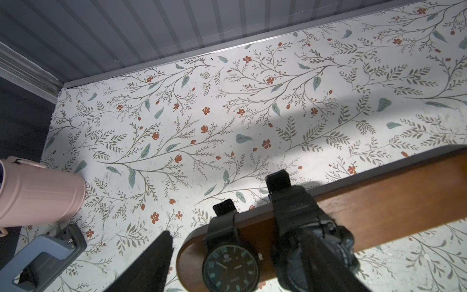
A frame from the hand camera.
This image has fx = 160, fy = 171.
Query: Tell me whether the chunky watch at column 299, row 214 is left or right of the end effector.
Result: Confirmed: right.
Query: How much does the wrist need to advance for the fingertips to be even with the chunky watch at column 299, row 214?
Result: It's 0.6 inches.
